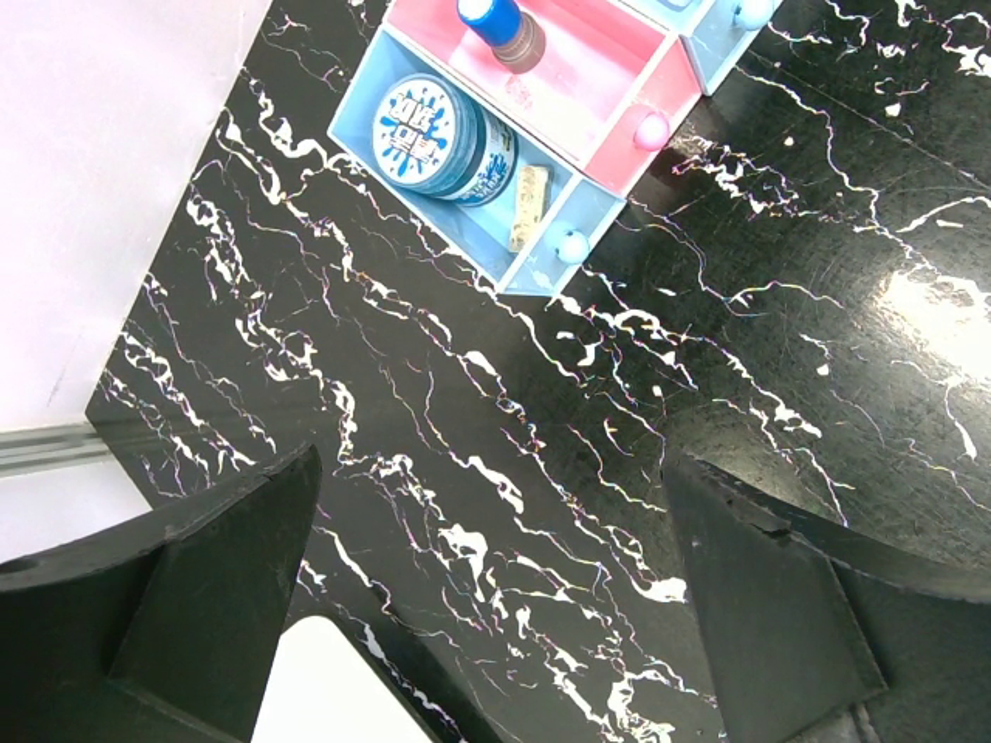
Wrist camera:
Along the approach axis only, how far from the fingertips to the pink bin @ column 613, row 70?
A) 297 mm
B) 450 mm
A)

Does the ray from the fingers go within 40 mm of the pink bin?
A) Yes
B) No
B)

